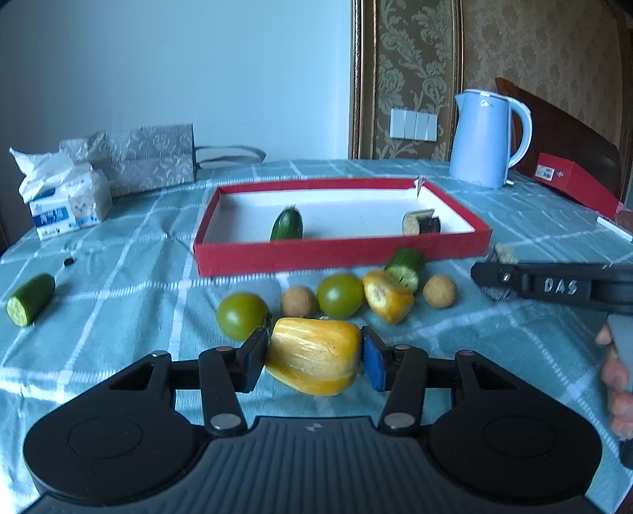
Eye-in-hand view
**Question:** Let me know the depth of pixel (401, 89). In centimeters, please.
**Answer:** 74 centimeters

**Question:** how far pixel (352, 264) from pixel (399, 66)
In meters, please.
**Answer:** 0.75 meters

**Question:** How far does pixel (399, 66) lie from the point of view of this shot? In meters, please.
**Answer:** 0.70 meters

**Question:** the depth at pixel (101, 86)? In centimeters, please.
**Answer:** 56 centimeters

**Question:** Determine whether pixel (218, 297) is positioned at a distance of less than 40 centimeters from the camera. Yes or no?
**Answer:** yes

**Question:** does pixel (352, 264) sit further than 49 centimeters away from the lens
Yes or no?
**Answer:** no

